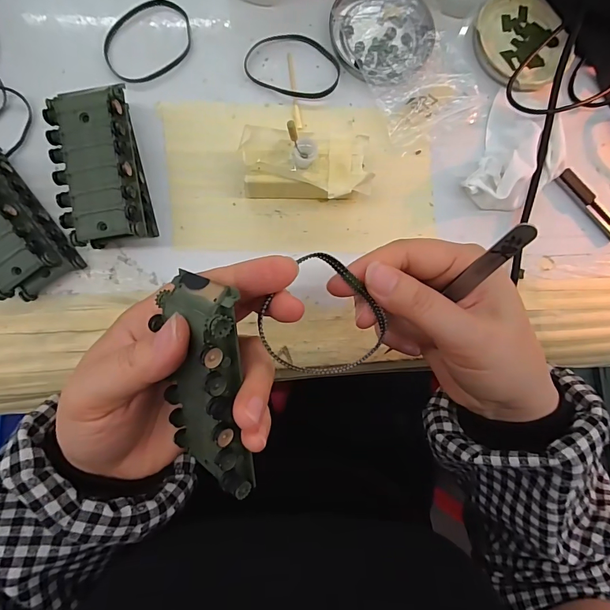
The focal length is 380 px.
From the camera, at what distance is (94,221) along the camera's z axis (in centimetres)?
23.0

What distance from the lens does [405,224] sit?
28.7 centimetres

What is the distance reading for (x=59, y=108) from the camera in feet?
0.750

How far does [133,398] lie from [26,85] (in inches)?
9.53

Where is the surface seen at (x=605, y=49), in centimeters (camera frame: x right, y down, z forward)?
(23.6, -20.2, 29.2)

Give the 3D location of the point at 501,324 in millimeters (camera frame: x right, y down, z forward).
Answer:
(93, 9, 181)

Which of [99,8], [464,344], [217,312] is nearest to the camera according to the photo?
[217,312]

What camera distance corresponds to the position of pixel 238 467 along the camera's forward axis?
17.5cm

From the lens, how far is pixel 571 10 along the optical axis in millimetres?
279

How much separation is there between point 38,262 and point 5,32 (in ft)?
0.555

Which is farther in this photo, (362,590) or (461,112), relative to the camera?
(362,590)

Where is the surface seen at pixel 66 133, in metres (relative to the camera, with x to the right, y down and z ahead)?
(-0.142, -0.103, 0.229)

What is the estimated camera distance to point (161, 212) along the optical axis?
0.274 metres

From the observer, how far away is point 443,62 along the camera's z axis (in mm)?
284

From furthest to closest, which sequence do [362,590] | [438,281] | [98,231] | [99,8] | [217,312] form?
[362,590], [99,8], [98,231], [438,281], [217,312]

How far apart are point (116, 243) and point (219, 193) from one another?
80 millimetres

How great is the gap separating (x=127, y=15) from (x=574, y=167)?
35.4 centimetres

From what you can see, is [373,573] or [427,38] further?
[373,573]

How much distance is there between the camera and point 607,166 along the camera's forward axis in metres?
0.303

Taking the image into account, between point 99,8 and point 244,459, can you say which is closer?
point 244,459

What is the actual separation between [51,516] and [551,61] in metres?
0.448

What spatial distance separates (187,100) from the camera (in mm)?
278

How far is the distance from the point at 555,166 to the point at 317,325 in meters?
0.219
